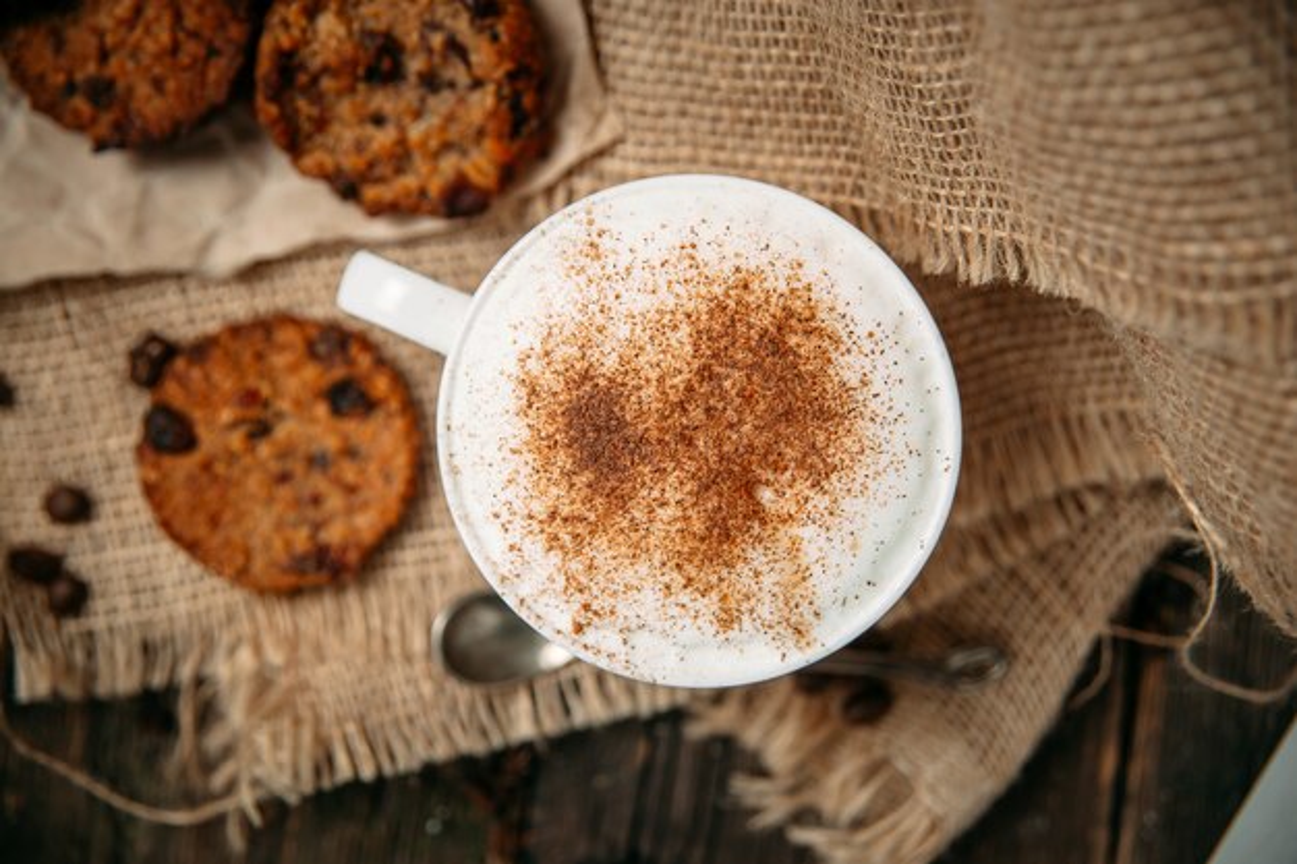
> So how far away from us is the milk foam near (831, 550) in this picture in millimeters?
299
> Quick check: how far is the cookie with chocolate chunk near (278, 452) from the mug rim near (941, 398) in millimeters?
159
> Tell me if the white ceramic mug near (643, 224) would slide into a 170 millimeters opening without touching the sides. Yes or no?
Yes
